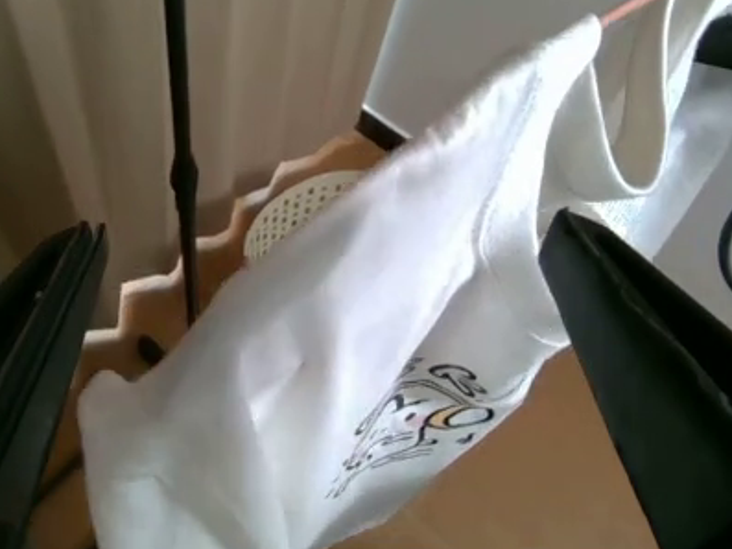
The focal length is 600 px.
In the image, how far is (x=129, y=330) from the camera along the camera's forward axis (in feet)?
4.594

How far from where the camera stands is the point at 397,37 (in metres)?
1.625

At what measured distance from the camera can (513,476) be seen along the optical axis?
4.661 feet

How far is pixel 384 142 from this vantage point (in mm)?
1872

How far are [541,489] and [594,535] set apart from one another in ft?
0.447

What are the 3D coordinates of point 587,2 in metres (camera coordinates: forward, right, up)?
(1.268, 0.440, 0.551)

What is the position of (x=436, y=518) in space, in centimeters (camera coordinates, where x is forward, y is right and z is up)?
(133.7, 14.5, -53.1)

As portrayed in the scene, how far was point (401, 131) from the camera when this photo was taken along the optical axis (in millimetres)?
1817

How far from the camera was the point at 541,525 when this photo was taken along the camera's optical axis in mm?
1373

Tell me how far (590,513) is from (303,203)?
94.3cm

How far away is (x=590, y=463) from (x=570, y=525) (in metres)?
0.160

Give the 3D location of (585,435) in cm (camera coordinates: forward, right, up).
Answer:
(150.5, 50.9, -38.2)

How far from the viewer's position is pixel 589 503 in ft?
4.653

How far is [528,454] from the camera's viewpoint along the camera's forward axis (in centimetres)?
145.6

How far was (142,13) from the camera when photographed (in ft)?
2.888

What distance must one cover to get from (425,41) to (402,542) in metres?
1.210

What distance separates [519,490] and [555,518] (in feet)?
0.302
